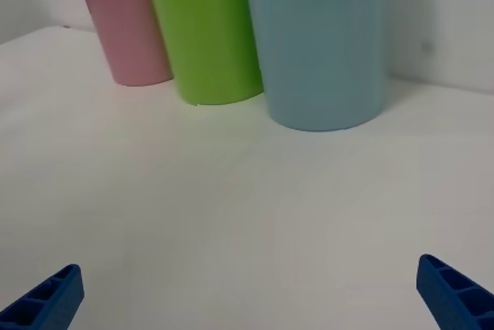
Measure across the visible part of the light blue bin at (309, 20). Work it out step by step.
Actual span ~ 14.2 cm
Edge pixels: (254, 29), (385, 8)
Apparent span = sqrt((385 - 254)**2 + (29 - 8)**2) = 133 px
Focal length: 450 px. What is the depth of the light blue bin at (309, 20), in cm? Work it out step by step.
Distance from the camera = focal length * actual span / apparent span = 450 * 14.2 / 133 = 48.0 cm
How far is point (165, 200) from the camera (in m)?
0.46
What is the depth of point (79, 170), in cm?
53.4
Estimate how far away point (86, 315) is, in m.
0.35
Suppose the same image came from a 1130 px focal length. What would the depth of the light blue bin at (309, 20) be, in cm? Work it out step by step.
Distance from the camera = focal length * actual span / apparent span = 1130 * 14.2 / 133 = 120.6 cm
